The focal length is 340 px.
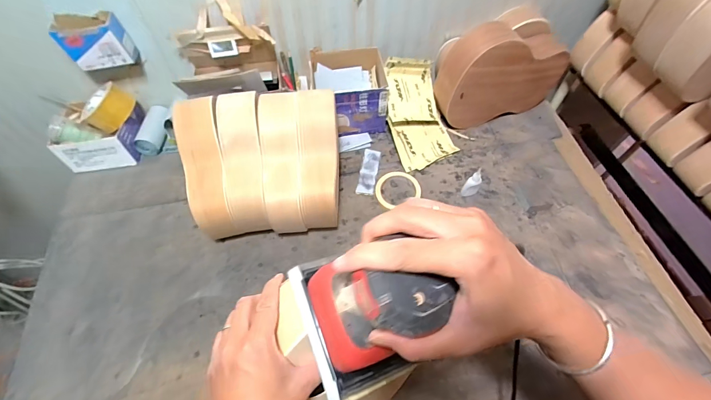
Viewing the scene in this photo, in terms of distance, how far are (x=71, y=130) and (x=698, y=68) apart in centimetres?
117.8

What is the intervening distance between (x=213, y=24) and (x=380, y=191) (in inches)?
19.77

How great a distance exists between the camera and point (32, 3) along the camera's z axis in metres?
0.651

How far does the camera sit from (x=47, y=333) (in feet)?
2.022

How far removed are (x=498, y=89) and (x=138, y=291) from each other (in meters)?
0.881

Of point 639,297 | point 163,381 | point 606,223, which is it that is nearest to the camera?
point 163,381

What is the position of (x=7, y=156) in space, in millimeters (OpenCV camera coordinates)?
(-967, -122, 937)

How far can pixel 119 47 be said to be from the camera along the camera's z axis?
2.212 feet

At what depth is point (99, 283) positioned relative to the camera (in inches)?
26.44

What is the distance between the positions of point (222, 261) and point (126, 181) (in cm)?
33.4

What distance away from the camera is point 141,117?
851mm

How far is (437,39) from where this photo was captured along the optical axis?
0.849m

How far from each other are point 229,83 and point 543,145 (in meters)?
0.746

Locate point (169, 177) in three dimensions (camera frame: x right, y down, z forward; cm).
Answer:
(-44.4, -5.3, 80.4)

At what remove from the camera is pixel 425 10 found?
772mm

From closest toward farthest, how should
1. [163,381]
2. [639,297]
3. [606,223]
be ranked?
[163,381]
[639,297]
[606,223]

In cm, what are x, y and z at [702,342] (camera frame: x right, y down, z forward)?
(61.4, 25.1, 59.7)

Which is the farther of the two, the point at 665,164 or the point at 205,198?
the point at 665,164

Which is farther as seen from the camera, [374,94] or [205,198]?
[374,94]

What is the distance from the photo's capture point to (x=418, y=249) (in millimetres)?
221

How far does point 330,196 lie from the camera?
1.997 ft

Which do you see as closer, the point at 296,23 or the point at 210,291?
the point at 210,291

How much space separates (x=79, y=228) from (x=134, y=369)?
1.119ft
